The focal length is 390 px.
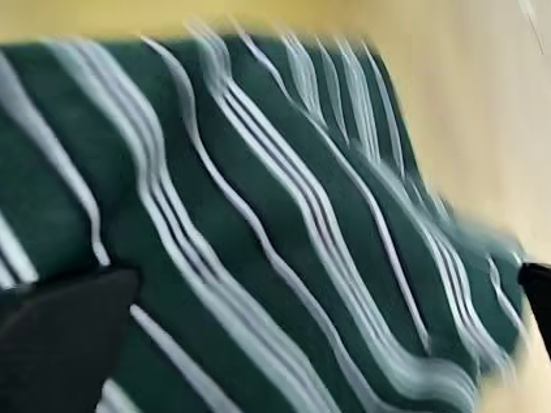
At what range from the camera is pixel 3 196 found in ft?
0.382

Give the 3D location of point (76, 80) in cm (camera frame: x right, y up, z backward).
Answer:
(-6.3, 4.0, -13.3)

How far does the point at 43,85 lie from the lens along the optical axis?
128mm

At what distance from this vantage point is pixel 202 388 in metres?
0.135

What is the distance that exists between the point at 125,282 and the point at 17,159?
0.063 m

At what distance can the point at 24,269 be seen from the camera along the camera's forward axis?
114mm

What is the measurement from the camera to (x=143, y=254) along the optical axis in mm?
136

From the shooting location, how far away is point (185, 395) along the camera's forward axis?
0.435 ft

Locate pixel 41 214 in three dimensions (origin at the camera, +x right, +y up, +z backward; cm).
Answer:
(-6.9, -0.3, -12.1)

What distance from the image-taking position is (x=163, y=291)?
13.6cm

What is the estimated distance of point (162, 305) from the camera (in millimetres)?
136

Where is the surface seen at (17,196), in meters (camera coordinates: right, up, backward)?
(-0.074, 0.003, -0.119)

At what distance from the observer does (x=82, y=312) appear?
73 millimetres
